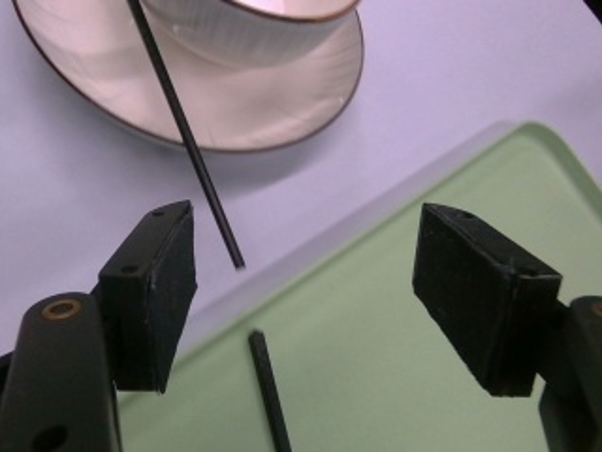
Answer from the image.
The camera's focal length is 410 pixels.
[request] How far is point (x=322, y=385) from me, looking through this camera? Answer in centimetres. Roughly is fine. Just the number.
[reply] 19
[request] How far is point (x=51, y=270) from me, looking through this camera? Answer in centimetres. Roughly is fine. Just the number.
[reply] 16
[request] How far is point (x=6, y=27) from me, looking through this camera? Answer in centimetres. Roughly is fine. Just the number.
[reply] 19
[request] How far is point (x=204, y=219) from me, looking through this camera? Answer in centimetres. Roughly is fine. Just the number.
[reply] 20
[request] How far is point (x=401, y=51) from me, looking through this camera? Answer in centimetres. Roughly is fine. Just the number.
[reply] 30
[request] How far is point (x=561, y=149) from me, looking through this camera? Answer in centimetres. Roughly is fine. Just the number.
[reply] 32
